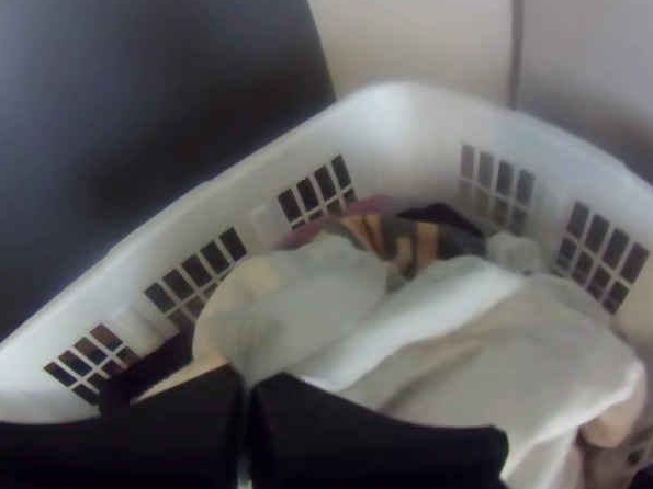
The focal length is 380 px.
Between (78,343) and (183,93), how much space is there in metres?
0.628

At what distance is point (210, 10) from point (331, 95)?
433mm

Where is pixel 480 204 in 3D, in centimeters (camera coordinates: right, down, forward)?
(15.6, -4.1, 35.8)

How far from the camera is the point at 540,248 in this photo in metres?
0.317

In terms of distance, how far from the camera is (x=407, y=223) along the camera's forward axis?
301 mm

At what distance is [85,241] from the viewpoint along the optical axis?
2.374 feet

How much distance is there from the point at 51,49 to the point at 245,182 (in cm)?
55.2

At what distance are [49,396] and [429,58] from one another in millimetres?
814

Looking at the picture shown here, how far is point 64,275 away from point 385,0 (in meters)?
0.933

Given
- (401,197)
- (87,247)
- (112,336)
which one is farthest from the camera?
(87,247)

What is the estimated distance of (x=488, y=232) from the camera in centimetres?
36.2

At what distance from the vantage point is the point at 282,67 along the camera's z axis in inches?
34.30

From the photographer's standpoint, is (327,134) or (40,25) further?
(40,25)

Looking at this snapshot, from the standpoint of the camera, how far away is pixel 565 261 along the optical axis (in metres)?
0.296

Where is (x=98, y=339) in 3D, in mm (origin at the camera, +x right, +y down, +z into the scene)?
(-203, 85, 288)

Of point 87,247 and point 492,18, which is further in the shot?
point 87,247

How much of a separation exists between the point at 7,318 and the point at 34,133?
455 mm

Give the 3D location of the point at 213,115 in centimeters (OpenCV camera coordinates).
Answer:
(-24.8, -30.2, 81.1)

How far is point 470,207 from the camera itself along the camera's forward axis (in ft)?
1.214

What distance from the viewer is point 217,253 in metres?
0.330

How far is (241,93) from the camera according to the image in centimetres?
83.3

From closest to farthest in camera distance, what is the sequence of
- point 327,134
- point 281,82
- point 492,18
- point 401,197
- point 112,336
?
point 112,336
point 327,134
point 401,197
point 492,18
point 281,82

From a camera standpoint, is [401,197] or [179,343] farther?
[401,197]
